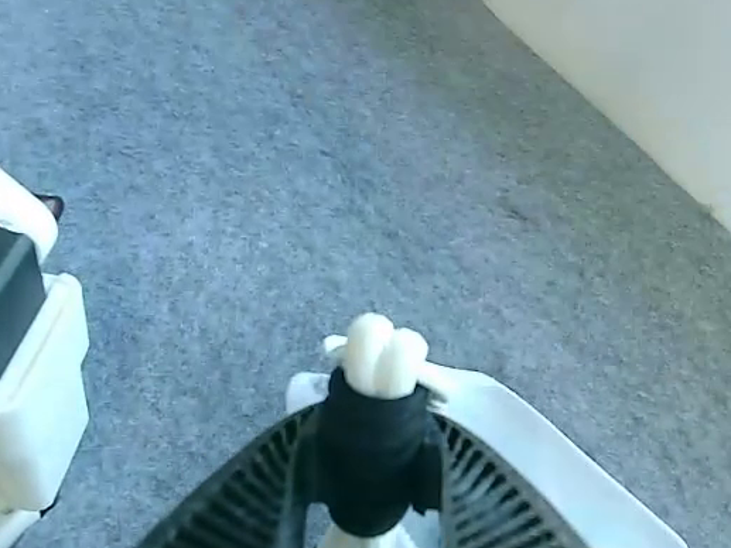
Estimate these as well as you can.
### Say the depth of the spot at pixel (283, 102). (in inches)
18.2in from the camera.

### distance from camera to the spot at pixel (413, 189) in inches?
About 17.1in from the camera.

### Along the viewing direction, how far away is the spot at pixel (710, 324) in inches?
I'd say 16.4in.

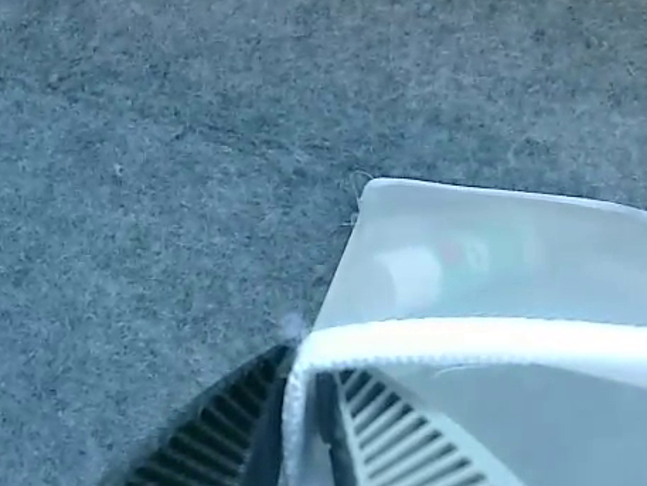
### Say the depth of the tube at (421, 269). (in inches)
10.4in from the camera.

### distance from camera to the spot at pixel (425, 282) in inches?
About 10.4in from the camera.

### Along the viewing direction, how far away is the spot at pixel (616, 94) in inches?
I'd say 11.8in.

